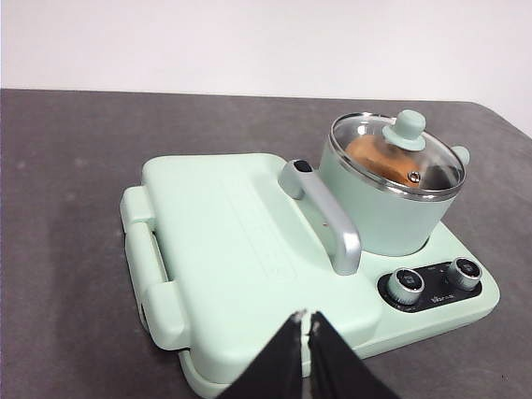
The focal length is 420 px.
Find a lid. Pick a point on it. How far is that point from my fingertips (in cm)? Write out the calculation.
Where the fingertips would meet: at (309, 326), depth ≈ 12.3 cm
Lid: at (399, 158), depth ≈ 45.5 cm
Ahead = object depth - fingertip depth = 45.5 - 12.3 = 33.2 cm
Right of the fingertips ≈ 9.9 cm
Down from the fingertips ≈ -10.1 cm
Straight-line distance = sqrt(ahead^2 + right^2 + down^2) = sqrt(33.2^2 + 9.9^2 + (-10.1)^2) = 36.1 cm
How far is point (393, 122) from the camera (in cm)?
52.2
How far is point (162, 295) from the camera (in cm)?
32.8
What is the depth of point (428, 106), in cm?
100.1
